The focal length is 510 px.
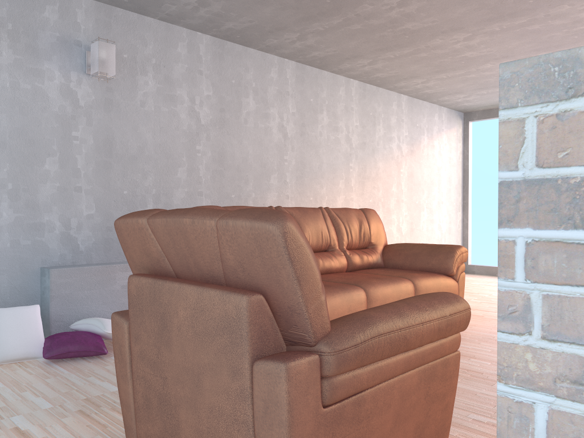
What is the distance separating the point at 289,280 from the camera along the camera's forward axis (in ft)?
4.04

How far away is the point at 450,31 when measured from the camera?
4329mm

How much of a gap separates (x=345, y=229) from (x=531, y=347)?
12.1 feet

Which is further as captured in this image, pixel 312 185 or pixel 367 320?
pixel 312 185

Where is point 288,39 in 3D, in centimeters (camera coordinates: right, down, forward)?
(-3, -161, 454)

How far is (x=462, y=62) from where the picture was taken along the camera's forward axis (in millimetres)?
5201

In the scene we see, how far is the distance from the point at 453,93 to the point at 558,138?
21.3 feet

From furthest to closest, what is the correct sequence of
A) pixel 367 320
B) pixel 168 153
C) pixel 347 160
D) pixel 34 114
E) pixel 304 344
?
pixel 347 160
pixel 168 153
pixel 34 114
pixel 367 320
pixel 304 344

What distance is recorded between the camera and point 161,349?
155cm

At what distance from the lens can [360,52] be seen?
4.88 metres

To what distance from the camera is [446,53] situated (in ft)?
16.1

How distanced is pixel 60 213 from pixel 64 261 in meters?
0.34

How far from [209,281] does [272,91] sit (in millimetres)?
3770

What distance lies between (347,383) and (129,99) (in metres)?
3.25

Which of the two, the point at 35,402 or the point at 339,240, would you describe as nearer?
the point at 35,402

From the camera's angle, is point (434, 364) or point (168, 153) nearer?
point (434, 364)

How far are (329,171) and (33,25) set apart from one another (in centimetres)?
316

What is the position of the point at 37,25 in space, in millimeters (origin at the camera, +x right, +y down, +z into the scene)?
(-1729, -1314, 3442)

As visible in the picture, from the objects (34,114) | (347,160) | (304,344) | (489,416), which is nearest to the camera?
(304,344)

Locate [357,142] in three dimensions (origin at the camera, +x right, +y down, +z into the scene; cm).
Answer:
(77, -89, 593)

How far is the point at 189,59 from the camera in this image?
429cm

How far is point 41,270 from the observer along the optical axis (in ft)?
11.3

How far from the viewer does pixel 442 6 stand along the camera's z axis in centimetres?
381
